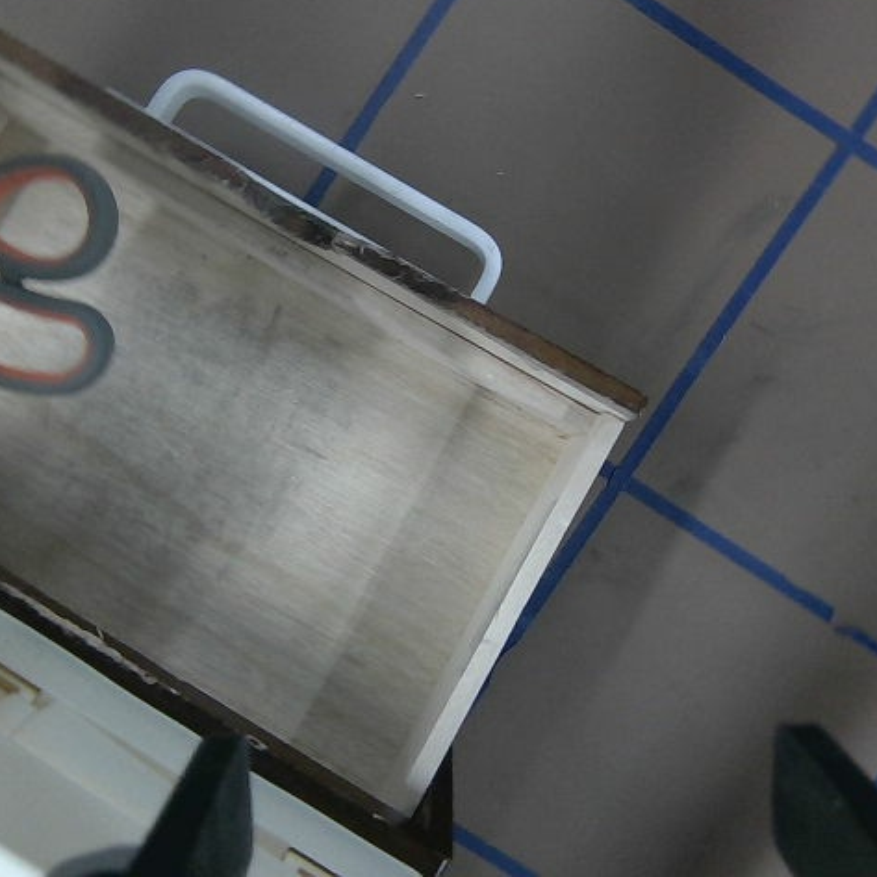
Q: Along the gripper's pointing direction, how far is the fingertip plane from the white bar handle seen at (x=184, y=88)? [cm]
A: approx. 23.0 centimeters
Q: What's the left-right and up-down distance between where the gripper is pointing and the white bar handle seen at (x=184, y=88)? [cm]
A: 12.3 centimeters to the left, 18.1 centimeters up
